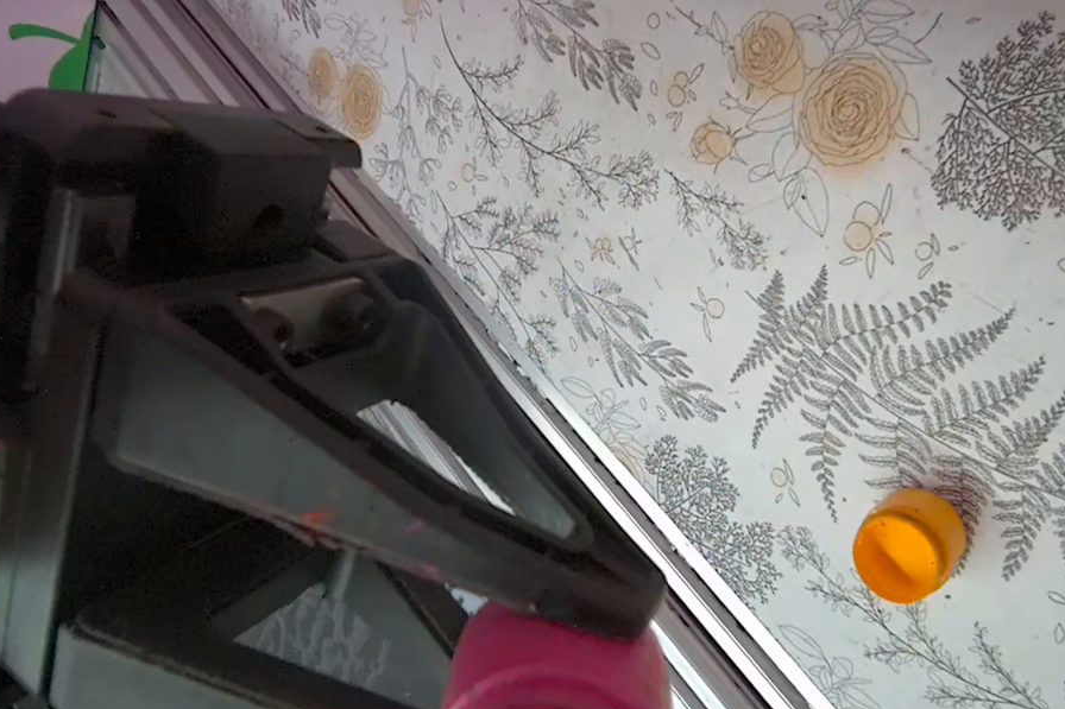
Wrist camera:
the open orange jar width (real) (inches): 1.6
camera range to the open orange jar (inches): 11.2
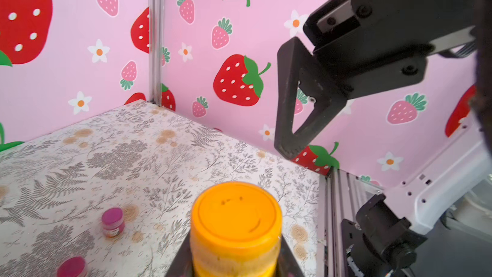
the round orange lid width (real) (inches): 1.2
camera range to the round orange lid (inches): 2.7
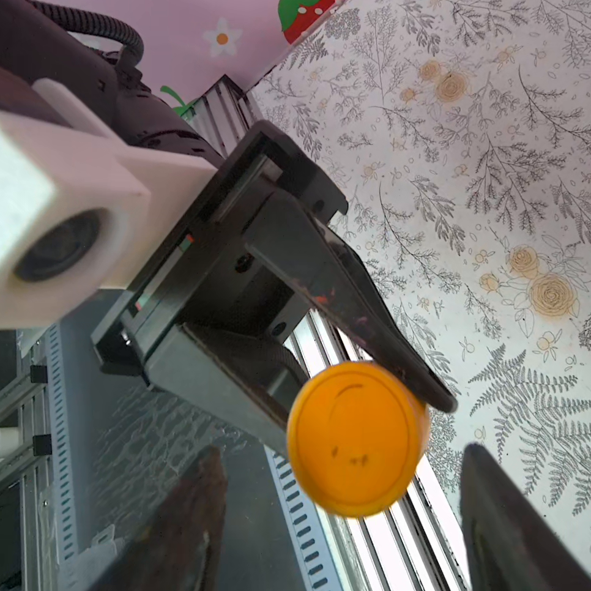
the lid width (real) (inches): 1.3
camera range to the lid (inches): 3.9
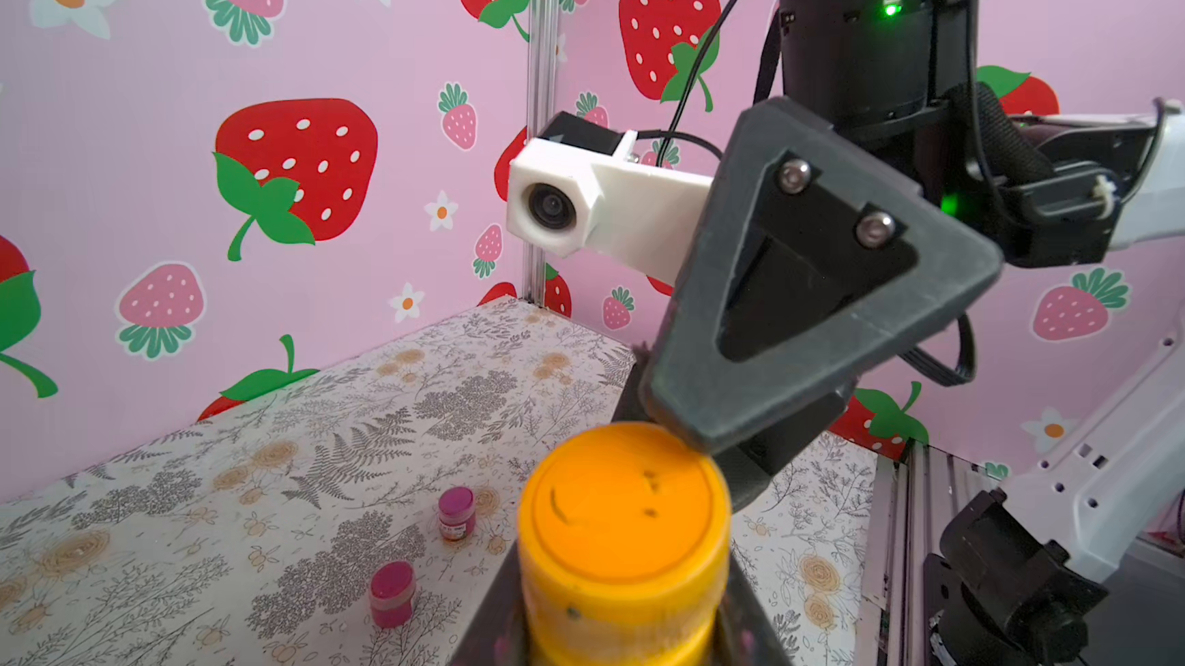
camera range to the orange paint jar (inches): 2.4
